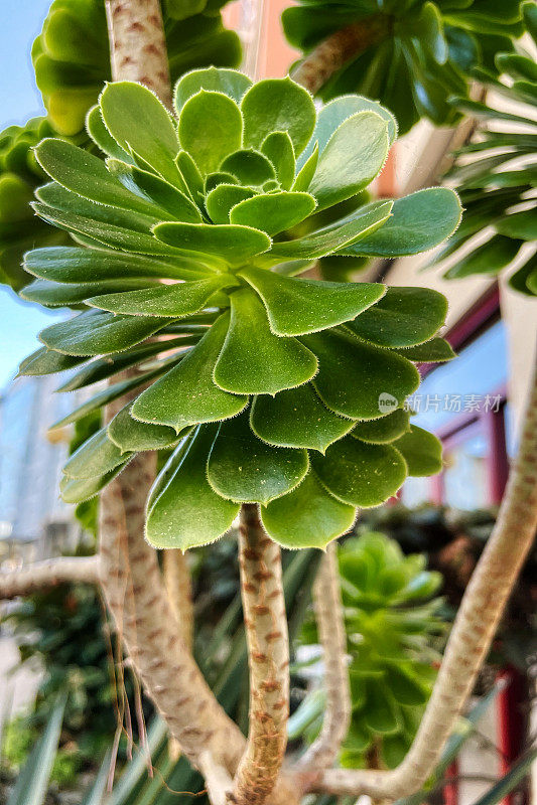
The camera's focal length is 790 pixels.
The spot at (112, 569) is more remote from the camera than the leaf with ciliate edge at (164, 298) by 8.5 cm.
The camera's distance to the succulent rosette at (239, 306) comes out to 31.1 cm.
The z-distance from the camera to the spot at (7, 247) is 40.4 cm.
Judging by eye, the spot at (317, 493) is 29.4 cm from the camera.
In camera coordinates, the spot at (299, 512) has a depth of 28.5 cm.
